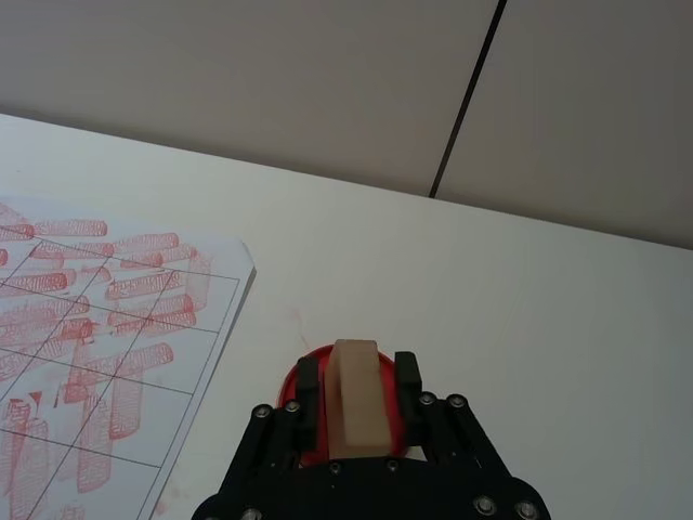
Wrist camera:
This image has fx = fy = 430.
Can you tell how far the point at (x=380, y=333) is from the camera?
roughly 9.5 inches
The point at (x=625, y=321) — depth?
roughly 10.7 inches
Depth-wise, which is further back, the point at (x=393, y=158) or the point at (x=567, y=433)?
the point at (x=393, y=158)
